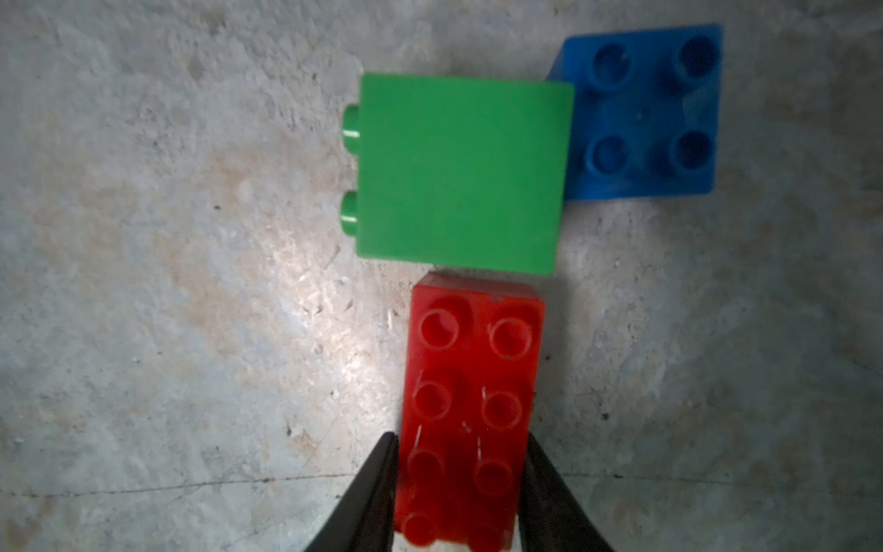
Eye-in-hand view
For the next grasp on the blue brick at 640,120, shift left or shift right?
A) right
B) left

A)

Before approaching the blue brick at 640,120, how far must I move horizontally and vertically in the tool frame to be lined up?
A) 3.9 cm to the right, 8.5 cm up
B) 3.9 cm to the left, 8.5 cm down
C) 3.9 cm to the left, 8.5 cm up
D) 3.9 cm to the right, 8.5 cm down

A)

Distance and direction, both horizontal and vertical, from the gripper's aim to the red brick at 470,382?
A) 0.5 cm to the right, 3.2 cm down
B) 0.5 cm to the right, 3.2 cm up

B)

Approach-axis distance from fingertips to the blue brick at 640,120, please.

0.9 cm.

